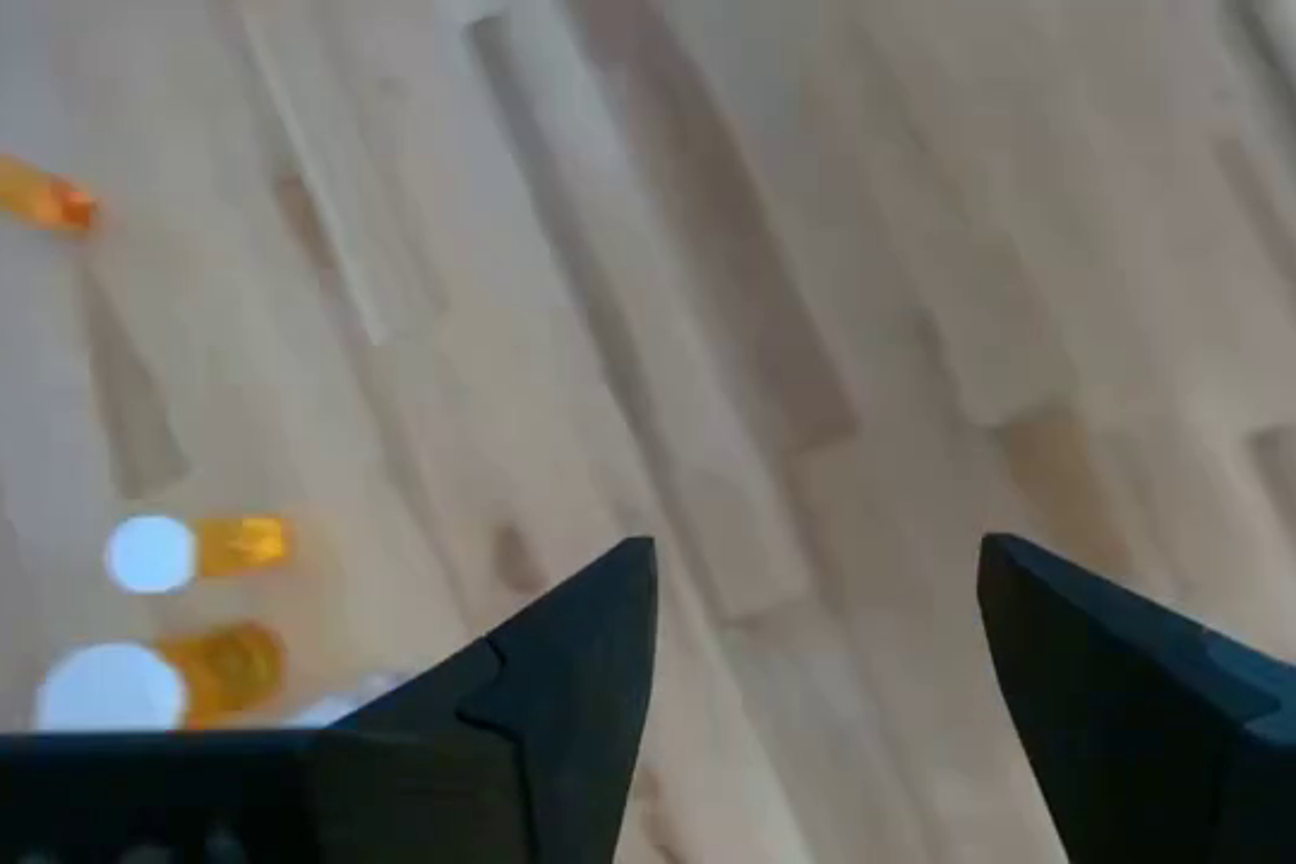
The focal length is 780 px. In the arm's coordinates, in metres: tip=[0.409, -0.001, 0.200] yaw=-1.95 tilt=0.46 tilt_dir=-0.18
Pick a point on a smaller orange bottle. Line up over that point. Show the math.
Smaller orange bottle: at (18, 190)
Going straight down, the gripper lands at: (831, 525)
Error right in the image: about -0.321 m
Error up in the image: about 0.132 m
Image right, in the arm's axes = (cos(yaw), sin(yaw)) = (cos(-1.95), sin(-1.95)) = (-0.370, -0.929)
Image up, in the arm's axes = (-sin(yaw), cos(yaw)) = (0.929, -0.370)
Move = error right * image right + error up * image up = -0.321 * (-0.370, -0.929) + 0.132 * (0.929, -0.370) = (0.241, 0.249) m
New position = tip + move = (0.409, -0.001) + (0.241, 0.249) = (0.650, 0.248) m
Distance to move = sqrt(0.241^2 + 0.249^2) = 0.347 m
Already lined up (within 0.02 m)? 0.347 >= 0.02, so no
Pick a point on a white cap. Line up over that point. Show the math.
White cap: at (152, 543)
Going straight down, the gripper lands at: (831, 525)
Error right in the image: about -0.234 m
Error up in the image: about -0.006 m
Image right, in the arm's axes = (cos(yaw), sin(yaw)) = (cos(-1.95), sin(-1.95)) = (-0.370, -0.929)
Image up, in the arm's axes = (-sin(yaw), cos(yaw)) = (0.929, -0.370)
Move = error right * image right + error up * image up = -0.234 * (-0.370, -0.929) + (-0.006) * (0.929, -0.370) = (0.081, 0.220) m
New position = tip + move = (0.409, -0.001) + (0.081, 0.220) = (0.490, 0.219) m
Distance to move = sqrt(0.081^2 + 0.220^2) = 0.234 m
Already lined up (within 0.02 m)? 0.234 >= 0.02, so no
